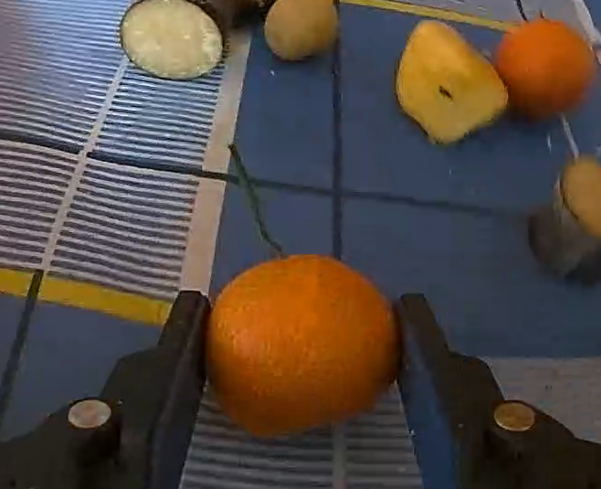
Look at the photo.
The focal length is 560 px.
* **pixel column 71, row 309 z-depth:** 13.3 cm
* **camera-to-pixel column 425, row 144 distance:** 18.5 cm
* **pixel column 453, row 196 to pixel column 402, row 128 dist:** 3.1 cm
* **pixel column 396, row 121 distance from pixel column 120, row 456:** 15.0 cm
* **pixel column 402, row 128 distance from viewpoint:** 18.8 cm
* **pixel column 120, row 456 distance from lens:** 7.3 cm
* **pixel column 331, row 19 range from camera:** 19.2 cm
